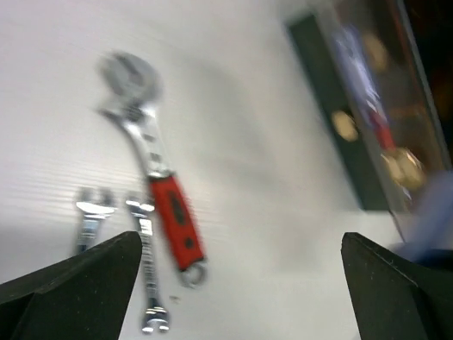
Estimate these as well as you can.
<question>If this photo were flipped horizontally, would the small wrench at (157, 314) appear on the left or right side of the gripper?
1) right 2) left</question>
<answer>1</answer>
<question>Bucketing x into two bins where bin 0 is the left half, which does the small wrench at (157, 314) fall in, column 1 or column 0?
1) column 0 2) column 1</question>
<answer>1</answer>
